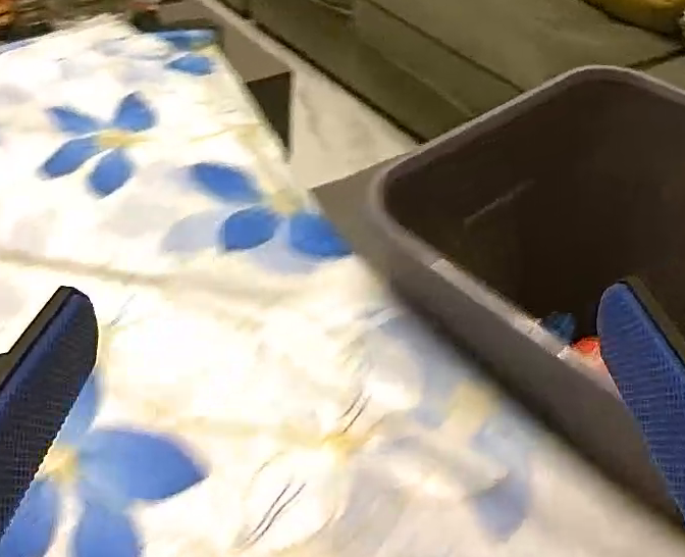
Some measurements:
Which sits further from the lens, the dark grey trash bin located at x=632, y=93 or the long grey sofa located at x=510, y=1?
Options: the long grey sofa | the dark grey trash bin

the long grey sofa

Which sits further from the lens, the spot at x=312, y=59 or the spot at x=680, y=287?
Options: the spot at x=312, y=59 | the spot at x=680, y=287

the spot at x=312, y=59

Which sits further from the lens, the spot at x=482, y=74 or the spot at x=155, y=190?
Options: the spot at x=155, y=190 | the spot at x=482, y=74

the spot at x=482, y=74

